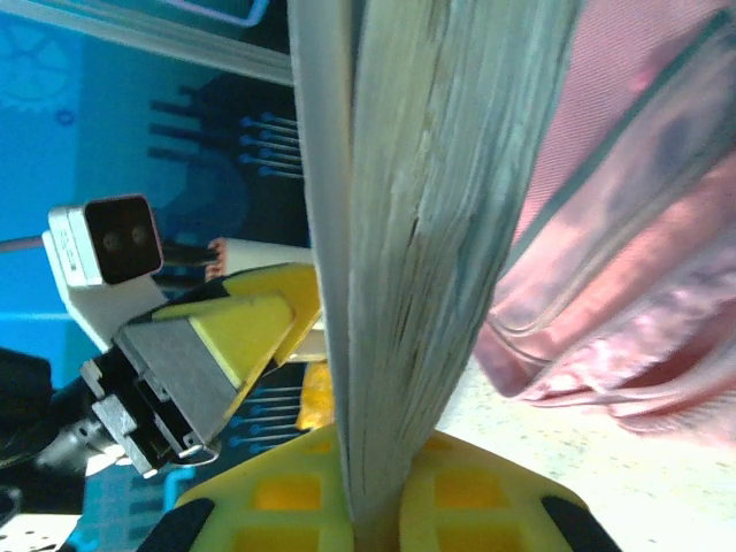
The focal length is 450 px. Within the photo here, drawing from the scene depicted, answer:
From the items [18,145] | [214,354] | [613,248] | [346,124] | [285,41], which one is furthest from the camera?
[285,41]

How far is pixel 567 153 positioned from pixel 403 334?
0.26 m

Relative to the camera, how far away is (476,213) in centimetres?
6.8

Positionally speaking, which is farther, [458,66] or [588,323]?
[588,323]

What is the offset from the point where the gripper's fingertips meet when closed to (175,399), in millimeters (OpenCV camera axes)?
(-82, 15, 92)

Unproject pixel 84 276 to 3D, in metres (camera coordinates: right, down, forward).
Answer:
(-0.135, -0.002, 0.211)

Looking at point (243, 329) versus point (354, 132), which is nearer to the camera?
point (354, 132)

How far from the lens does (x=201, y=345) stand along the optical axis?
0.18 meters

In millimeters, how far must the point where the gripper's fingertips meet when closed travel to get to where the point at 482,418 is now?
373

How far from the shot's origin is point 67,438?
0.24 meters

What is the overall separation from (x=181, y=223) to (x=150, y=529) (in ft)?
1.72

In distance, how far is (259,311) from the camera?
184 millimetres

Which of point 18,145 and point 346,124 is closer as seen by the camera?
point 346,124

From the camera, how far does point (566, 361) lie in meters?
0.27

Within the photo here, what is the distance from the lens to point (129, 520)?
0.72m

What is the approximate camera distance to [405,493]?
0.213 ft

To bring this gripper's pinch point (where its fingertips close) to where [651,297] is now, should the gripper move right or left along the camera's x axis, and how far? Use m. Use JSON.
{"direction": "right", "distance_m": 0.138}

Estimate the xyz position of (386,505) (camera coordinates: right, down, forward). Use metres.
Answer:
(0.003, 0.035, 0.069)

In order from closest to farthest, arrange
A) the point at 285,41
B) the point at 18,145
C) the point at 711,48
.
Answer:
the point at 711,48, the point at 18,145, the point at 285,41

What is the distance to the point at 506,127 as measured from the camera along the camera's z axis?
0.07 m

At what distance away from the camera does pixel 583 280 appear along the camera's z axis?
273mm

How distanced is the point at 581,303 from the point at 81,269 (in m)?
0.27

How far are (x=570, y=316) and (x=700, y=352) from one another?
0.07 meters

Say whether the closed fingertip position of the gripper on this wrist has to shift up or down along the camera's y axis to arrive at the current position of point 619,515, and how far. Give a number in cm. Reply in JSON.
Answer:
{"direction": "down", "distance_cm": 12.9}

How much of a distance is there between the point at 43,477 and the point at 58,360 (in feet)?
1.79

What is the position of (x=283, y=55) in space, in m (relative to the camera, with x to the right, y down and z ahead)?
(-0.171, -0.445, 0.886)

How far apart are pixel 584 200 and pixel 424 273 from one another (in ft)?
0.74
